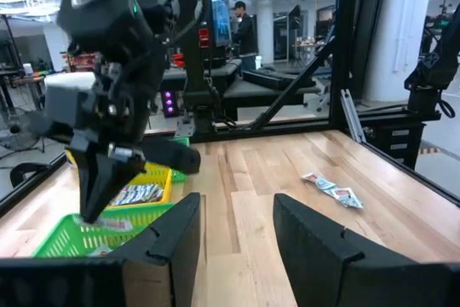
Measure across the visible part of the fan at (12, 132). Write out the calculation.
Actual size ≈ 52.4 cm
Edge pixels: (1, 110), (21, 150)
Size in pixels = √((21 − 1)² + (150 − 110)²) = 45 px
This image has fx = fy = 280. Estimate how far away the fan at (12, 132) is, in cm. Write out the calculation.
Distance = focal length × actual size / size in pixels = 280 × 52.4 / 45 = 326.0 cm
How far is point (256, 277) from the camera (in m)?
0.342
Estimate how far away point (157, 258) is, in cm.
5.8
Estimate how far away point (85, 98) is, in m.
0.235
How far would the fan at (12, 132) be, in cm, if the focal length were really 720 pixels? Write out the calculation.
Distance = focal length × actual size / size in pixels = 720 × 52.4 / 45 = 838.4 cm
